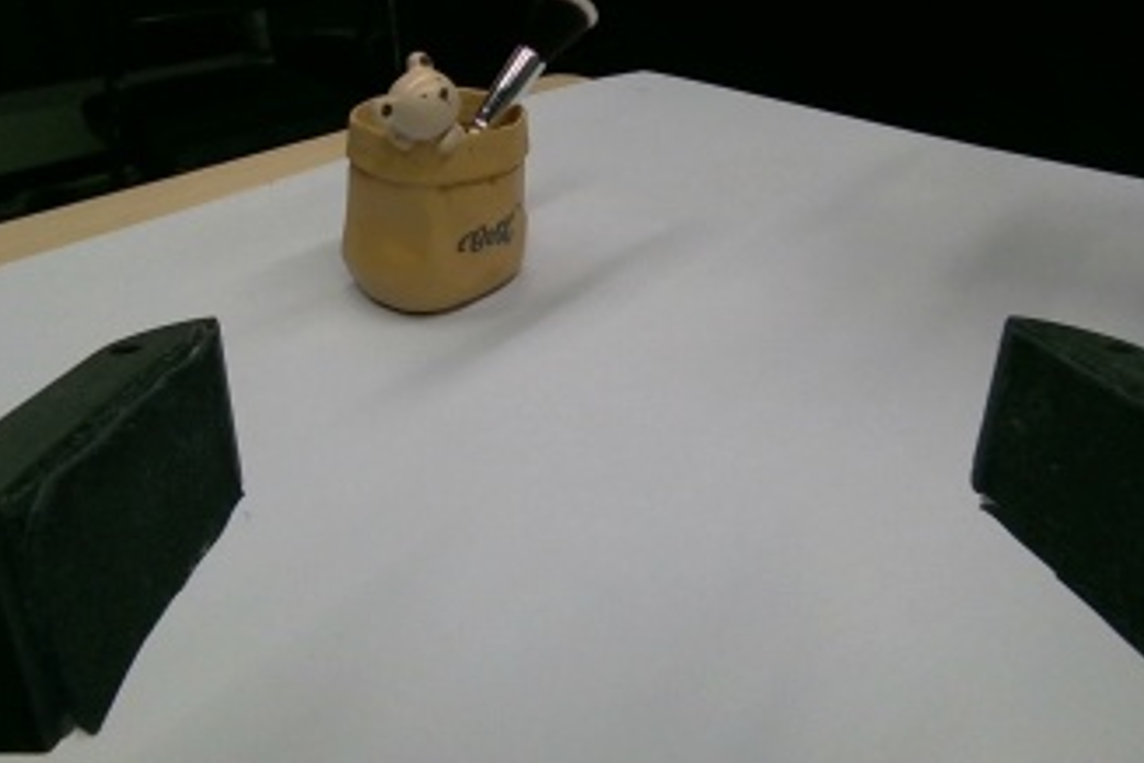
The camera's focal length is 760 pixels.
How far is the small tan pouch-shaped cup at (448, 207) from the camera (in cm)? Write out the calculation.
Physical size ≈ 7.4 cm
Opposite edges: (348, 205), (523, 209)
Apparent size = sqrt((523 - 348)^2 + (209 - 205)^2) = 175 px
Depth = focal length * physical size / apparent size = 760 * 7.4 / 175 = 32.1 cm
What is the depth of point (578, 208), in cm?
43.6
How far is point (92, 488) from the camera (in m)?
0.07
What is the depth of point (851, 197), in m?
0.47
